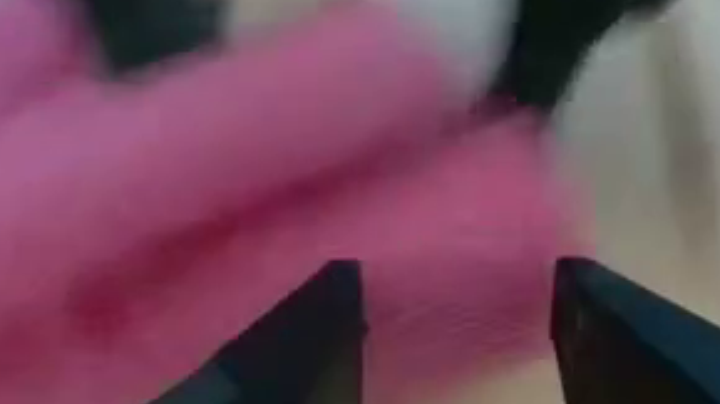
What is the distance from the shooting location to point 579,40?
0.134 meters

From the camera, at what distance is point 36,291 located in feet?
0.531

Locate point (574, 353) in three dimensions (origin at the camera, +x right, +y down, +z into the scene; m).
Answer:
(0.025, 0.018, 0.095)

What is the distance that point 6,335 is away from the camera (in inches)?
6.46

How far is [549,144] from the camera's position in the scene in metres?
0.186

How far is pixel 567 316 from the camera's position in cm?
9.7

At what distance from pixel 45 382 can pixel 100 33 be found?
2.78 inches

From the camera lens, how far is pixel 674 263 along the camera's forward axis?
0.166 m

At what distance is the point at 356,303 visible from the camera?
91mm

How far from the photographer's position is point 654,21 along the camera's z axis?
202 millimetres

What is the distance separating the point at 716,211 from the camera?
171 millimetres

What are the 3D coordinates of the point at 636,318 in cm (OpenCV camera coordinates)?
(2.8, 1.2, 8.3)

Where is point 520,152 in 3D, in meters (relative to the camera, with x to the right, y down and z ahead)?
(0.030, -0.009, 0.149)
